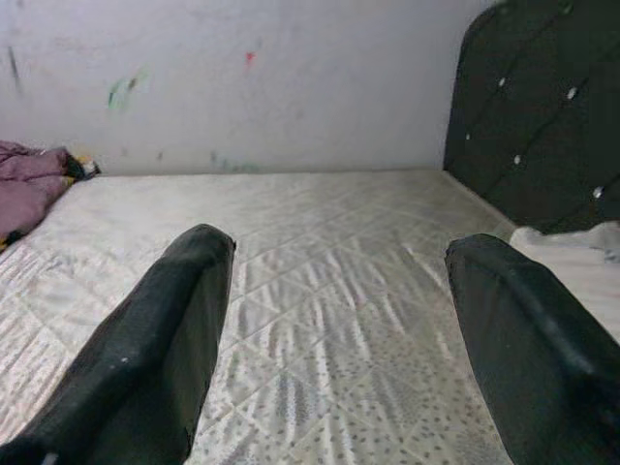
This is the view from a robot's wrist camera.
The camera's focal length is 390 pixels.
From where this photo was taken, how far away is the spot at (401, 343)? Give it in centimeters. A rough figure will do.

67

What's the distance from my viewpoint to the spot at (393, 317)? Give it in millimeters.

725

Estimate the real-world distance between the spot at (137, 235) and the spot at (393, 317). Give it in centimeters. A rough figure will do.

66

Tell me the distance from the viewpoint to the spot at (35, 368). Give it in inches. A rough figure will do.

24

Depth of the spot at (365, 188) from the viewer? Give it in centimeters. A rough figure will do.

129

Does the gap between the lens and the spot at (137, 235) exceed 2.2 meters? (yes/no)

no

